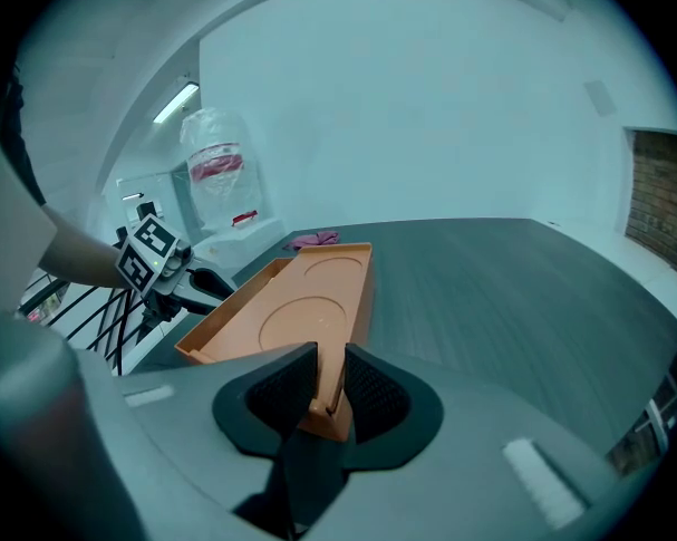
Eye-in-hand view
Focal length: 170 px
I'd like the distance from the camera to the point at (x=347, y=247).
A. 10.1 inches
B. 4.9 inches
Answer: A. 10.1 inches
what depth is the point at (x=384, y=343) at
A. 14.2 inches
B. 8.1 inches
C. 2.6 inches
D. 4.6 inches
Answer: B. 8.1 inches
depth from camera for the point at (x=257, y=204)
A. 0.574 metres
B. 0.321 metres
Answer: A. 0.574 metres
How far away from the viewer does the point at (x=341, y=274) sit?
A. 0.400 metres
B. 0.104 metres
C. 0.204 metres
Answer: C. 0.204 metres
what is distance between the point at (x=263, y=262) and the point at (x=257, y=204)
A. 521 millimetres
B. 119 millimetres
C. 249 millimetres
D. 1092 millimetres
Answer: C. 249 millimetres
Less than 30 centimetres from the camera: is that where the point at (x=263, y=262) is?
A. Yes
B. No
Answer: B. No
